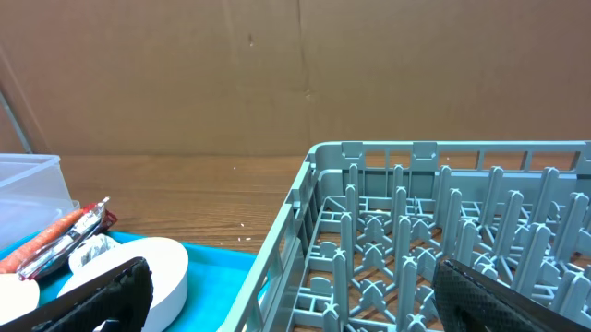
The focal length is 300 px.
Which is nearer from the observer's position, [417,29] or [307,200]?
[307,200]

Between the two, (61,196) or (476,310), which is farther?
(61,196)

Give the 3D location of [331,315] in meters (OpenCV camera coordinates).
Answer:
(0.032, 0.128, 0.252)

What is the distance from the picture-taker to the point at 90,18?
0.65 meters

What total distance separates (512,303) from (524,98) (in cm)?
58.6

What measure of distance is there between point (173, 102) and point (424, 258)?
604 mm

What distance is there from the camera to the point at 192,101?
2.189 feet

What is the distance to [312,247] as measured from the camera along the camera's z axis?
34.8 cm

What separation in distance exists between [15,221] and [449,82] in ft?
2.38

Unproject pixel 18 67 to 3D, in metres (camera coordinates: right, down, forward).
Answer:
(-0.696, -0.246, 0.754)

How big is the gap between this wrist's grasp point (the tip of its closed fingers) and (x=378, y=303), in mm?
220

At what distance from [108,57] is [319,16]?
48.8 cm

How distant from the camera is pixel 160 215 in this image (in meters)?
0.49

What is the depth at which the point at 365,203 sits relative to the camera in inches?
16.89

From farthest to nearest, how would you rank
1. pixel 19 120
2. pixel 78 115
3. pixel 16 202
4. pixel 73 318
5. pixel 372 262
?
pixel 19 120 → pixel 78 115 → pixel 16 202 → pixel 372 262 → pixel 73 318

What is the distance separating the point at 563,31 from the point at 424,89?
21.1cm

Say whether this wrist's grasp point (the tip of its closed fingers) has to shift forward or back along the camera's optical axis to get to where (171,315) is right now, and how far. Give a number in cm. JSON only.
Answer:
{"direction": "forward", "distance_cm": 18.5}

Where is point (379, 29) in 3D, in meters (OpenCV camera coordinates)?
(0.151, -0.235, 0.516)

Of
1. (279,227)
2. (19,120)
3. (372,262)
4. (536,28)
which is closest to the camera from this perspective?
(279,227)

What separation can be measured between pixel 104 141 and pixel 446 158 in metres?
0.81

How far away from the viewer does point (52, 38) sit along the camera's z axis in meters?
0.69

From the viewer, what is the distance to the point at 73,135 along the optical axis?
2.652 ft

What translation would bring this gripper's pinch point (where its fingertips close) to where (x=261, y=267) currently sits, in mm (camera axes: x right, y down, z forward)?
(-23, 41, 125)

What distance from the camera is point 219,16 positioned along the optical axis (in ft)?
1.88

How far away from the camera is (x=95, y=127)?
776mm

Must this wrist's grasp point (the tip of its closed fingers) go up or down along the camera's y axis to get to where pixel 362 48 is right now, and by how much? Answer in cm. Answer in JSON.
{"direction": "up", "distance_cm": 24.3}

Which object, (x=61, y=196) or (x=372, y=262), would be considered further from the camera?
(x=61, y=196)
